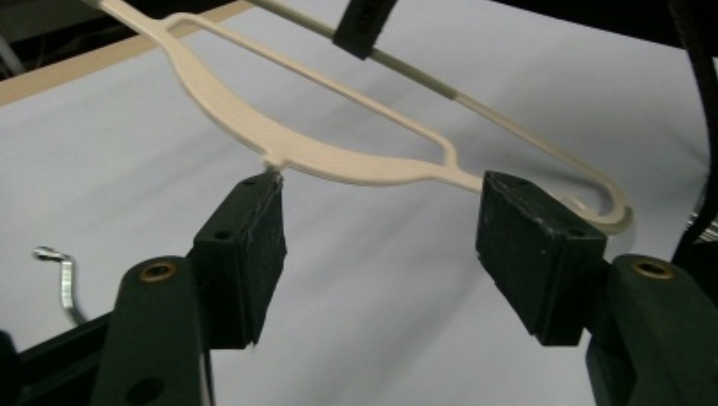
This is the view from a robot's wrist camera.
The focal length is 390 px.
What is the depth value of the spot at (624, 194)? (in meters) The spot at (624, 194) sits about 0.279m away.
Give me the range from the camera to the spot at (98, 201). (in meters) Roughly 0.269m.
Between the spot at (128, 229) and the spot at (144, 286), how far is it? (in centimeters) 21.8cm or so.
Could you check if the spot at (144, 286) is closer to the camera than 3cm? No.
